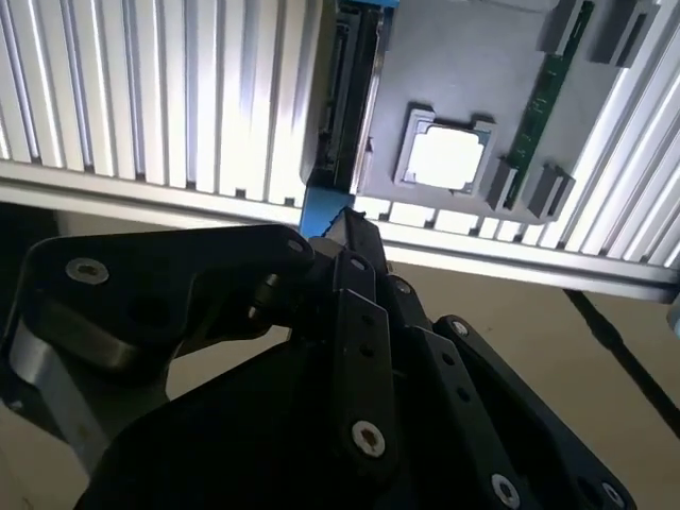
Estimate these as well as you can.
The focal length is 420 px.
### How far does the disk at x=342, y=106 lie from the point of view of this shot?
15 centimetres

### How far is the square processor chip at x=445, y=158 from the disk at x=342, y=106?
17 centimetres

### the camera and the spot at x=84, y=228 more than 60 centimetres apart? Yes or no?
no

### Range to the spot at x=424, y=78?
29 centimetres

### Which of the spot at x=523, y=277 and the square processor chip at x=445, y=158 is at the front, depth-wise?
the square processor chip at x=445, y=158

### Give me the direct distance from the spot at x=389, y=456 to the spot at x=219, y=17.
30 centimetres

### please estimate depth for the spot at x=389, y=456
6 centimetres

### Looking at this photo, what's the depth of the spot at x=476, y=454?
7 centimetres

